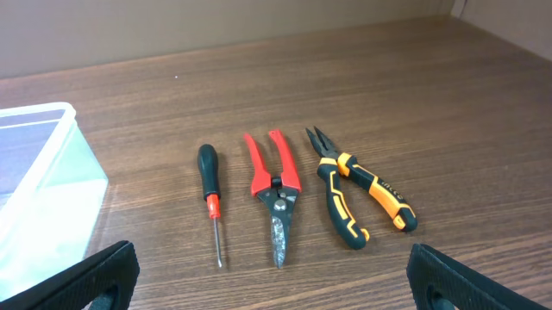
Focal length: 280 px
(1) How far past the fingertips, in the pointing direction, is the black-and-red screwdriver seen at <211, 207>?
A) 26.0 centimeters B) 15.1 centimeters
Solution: B)
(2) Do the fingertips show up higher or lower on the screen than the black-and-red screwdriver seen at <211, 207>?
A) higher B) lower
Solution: B)
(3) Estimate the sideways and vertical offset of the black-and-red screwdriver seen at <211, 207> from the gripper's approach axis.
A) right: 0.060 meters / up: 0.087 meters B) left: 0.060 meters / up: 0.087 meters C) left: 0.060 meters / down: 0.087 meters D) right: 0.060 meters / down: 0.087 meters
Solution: C)
